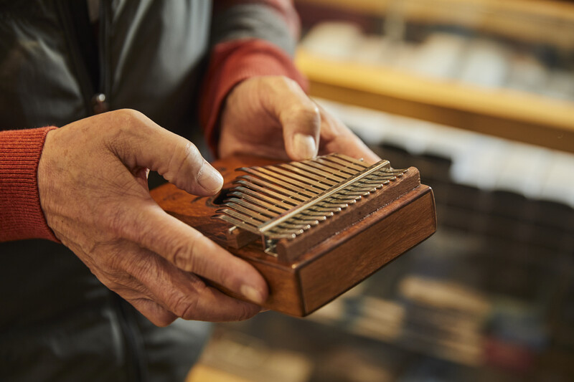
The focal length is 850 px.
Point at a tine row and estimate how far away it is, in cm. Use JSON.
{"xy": [298, 191], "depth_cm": 48.1}
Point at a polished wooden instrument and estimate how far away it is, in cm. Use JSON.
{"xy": [311, 221], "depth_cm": 44.8}
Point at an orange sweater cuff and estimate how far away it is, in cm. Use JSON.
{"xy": [235, 72], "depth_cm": 59.4}
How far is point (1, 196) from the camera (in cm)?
46.7
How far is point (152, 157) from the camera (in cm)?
44.3
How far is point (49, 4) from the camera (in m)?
0.51
